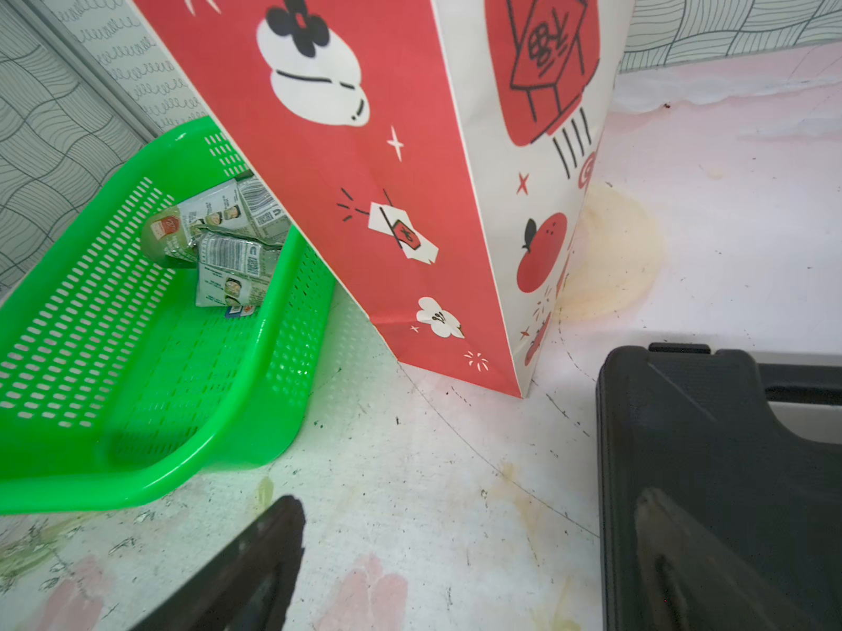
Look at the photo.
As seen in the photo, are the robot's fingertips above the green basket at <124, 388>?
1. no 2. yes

1. no

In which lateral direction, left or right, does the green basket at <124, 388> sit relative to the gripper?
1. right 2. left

2. left

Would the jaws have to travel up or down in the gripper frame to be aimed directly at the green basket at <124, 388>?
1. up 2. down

2. down

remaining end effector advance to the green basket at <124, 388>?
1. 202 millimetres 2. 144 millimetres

1. 202 millimetres

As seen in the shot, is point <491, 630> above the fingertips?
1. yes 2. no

2. no

